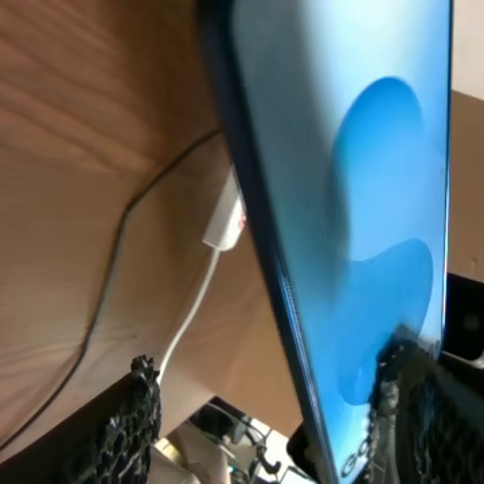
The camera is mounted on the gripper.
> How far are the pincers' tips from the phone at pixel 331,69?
6.7 centimeters
